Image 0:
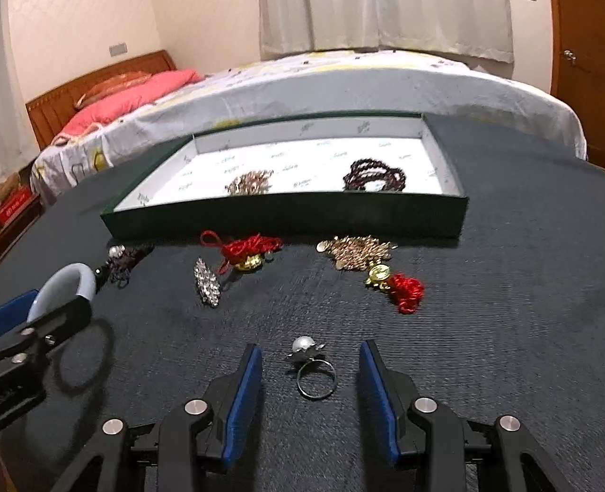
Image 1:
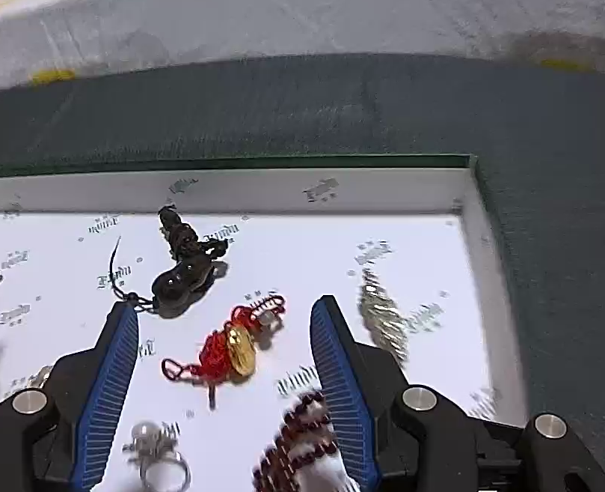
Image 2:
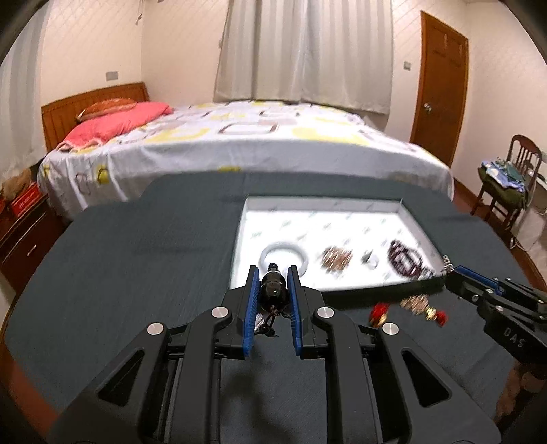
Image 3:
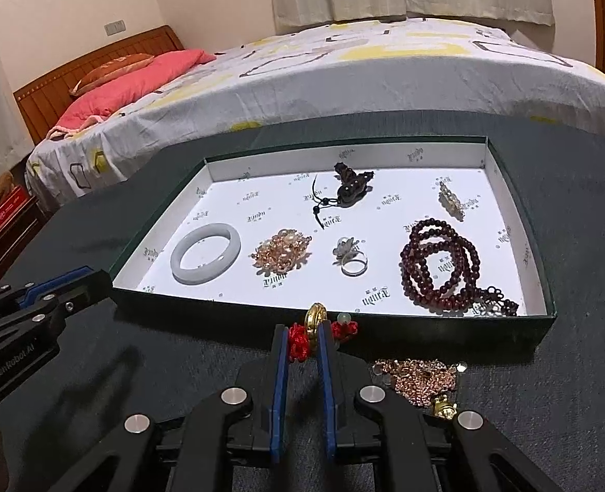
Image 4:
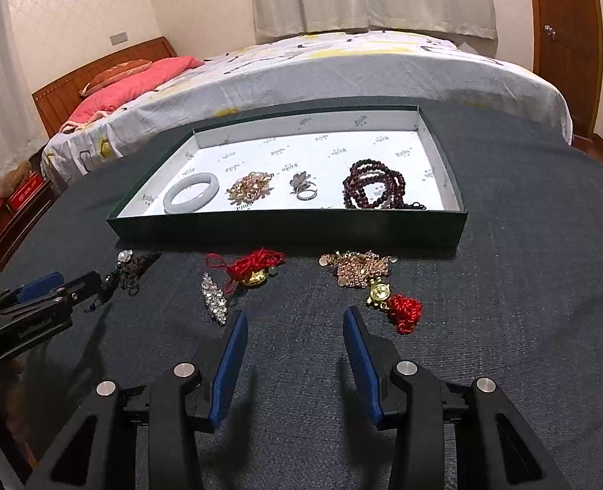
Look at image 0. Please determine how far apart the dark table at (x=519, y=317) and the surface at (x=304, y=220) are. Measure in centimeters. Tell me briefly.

I get 15.5 cm.

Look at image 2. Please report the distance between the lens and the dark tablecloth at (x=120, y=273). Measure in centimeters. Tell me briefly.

It's roughly 25.8 cm from the lens.

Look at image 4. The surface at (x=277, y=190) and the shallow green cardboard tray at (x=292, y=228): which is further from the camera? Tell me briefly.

The surface at (x=277, y=190) sits farther back.

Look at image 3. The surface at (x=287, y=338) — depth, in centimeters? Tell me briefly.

Roughly 11.1 cm from the viewpoint.

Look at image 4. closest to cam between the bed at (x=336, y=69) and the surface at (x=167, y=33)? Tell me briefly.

Looks like the bed at (x=336, y=69).

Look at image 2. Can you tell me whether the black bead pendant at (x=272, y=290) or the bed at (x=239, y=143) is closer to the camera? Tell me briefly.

The black bead pendant is the nearer one.

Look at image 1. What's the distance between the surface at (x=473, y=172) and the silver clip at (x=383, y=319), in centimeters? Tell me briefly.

About 8.1 cm.

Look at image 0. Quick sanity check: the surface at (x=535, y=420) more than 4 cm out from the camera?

yes

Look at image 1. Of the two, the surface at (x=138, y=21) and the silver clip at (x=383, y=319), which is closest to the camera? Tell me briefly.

Closer: the silver clip at (x=383, y=319)

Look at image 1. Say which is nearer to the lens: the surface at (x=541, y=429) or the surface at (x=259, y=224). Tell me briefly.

That's the surface at (x=541, y=429).

